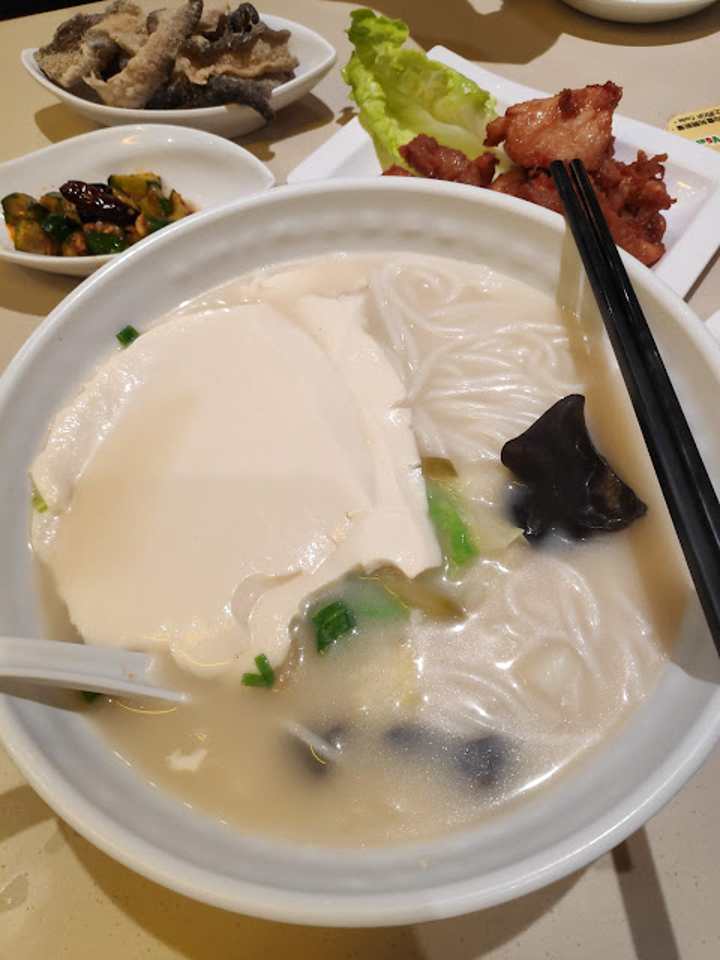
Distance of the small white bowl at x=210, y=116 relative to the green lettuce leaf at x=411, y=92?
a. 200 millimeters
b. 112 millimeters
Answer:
b
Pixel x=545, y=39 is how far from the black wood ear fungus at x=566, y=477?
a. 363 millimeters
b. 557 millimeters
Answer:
a
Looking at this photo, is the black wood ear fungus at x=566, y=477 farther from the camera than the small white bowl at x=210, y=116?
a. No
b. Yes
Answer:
a
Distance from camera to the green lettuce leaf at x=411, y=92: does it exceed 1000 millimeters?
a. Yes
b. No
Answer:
b
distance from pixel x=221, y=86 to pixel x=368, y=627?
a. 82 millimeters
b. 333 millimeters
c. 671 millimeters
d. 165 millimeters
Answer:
b
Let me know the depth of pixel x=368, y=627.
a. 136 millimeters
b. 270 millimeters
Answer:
b
